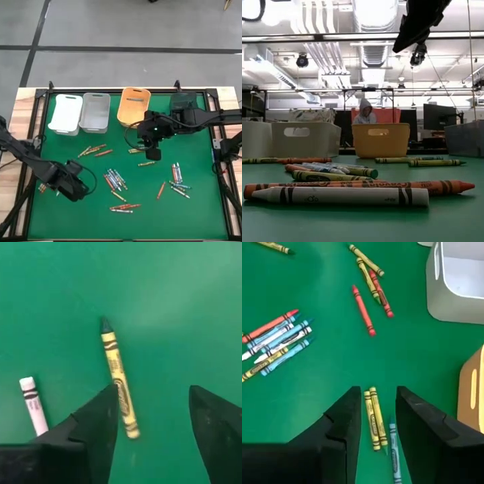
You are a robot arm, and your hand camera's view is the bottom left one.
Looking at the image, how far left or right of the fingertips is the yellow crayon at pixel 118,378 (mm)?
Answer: left 20
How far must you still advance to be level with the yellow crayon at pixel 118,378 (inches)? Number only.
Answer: 1.9
